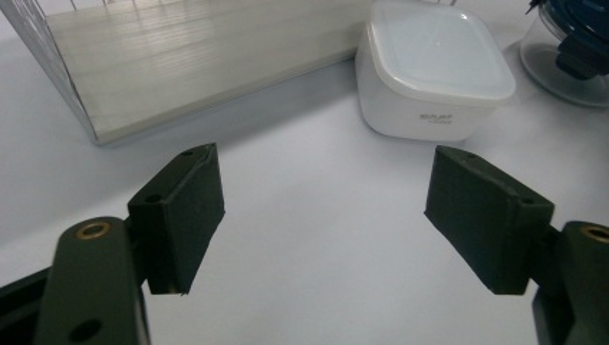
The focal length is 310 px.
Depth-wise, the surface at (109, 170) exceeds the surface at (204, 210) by 5.0 inches.
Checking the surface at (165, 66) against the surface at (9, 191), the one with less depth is the surface at (9, 191).
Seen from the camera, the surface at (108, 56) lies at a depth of 10.2 inches.
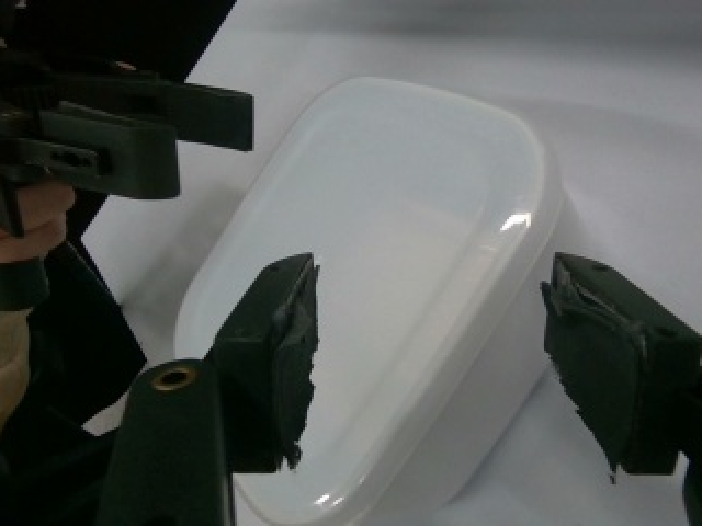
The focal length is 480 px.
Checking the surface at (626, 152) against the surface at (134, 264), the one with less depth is the surface at (626, 152).
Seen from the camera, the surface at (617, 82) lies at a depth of 6.8 inches.
